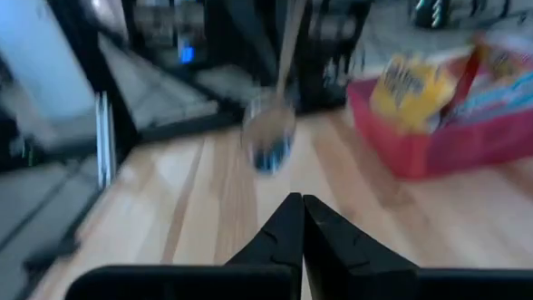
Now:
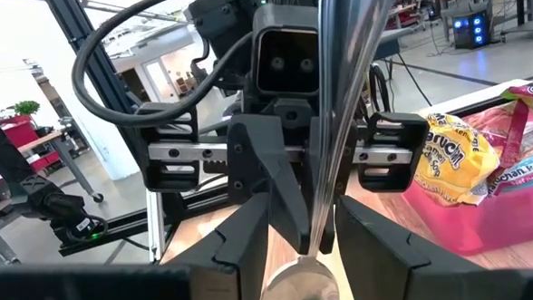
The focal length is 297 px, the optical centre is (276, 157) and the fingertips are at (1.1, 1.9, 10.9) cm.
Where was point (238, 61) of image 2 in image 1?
out of view
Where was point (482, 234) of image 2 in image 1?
[428, 162]
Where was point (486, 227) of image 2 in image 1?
[432, 156]
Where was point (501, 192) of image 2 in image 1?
[450, 125]
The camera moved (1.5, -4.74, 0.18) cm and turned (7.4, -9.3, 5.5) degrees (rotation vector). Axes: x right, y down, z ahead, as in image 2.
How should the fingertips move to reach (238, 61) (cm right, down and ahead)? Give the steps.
In image 1: out of view, so can't triangulate
Estimated depth ~ 22.4 cm
Right of the camera = (x - centre x) * depth / focal length = (238 - 276) * 22.4 / 297 = -2.9 cm
Down from the camera = (y - centre y) * depth / focal length = (61 - 157) * 22.4 / 297 = -7.2 cm
Offset = (right, down, depth) - fingertips = (-2.9, -7.2, 22.4) - (1.1, 1.9, 10.9) = (-4.0, -9.1, 11.5) cm
If I closed now, would that point be between the fingertips? no
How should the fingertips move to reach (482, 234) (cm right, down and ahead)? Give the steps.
In image 1: (428, 162)
Lens distortion: small
Without the rotation = (428, 162) rotated by (-7.4, 9.3, -5.5) degrees = (498, 184)
Disparity in y = 184 - 234 = -50 px
Pixels from centre = 184 - 157 = 27 px
Depth = (focal length * move down - pixels from centre * move ahead) / disparity = (297 * (-4.74) - 27 * 0.18) / (-50) = (-1407.78 - 4.86) / (-50) = -1412.64 / (-50) = 28.3 cm
Right of the camera ~ 20.0 cm
Down from the camera ~ 7.4 cm
Offset = (right, down, depth) - fingertips = (20.0, 7.4, 28.3) - (1.1, 1.9, 10.9) = (18.9, 5.5, 17.4) cm
If I closed now, would that point be between the fingertips? no
